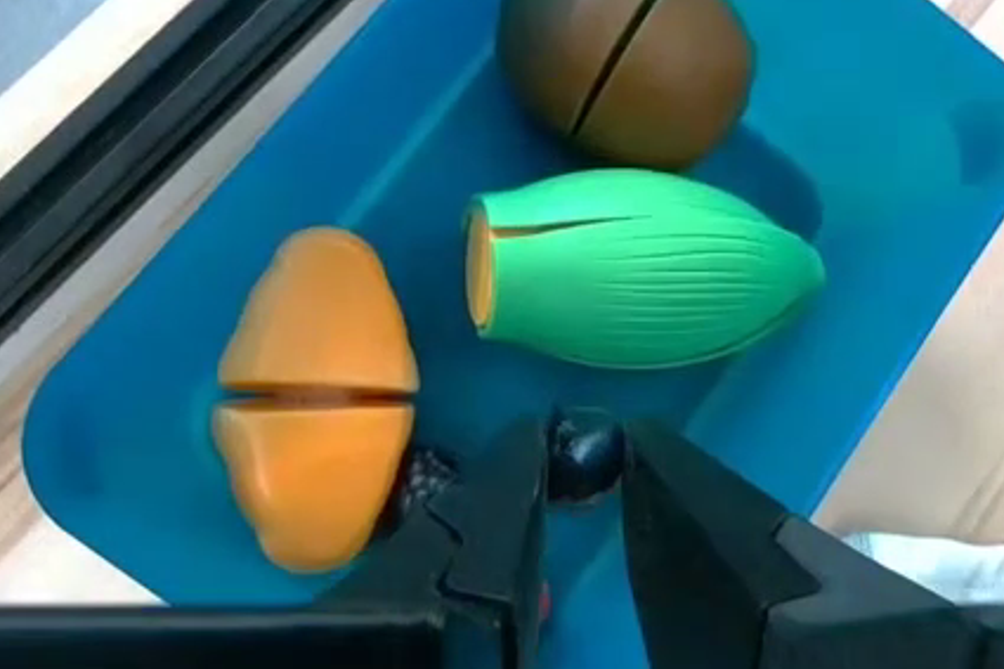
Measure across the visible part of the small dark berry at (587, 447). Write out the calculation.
Real size ≈ 1.2 cm
Opposite edges: (587, 412), (587, 499)
Size in the image = 499 - 412 = 87 px
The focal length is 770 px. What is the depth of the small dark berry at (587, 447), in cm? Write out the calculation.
Distance = focal length · real size / size in the image = 770 · 1.2 / 87 = 10.6 cm
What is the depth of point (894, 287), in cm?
17.6
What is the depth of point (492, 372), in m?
0.209
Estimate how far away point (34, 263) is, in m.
0.183
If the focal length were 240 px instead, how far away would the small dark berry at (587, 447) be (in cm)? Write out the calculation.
Distance = focal length · real size / size in the image = 240 · 1.2 / 87 = 3.3 cm
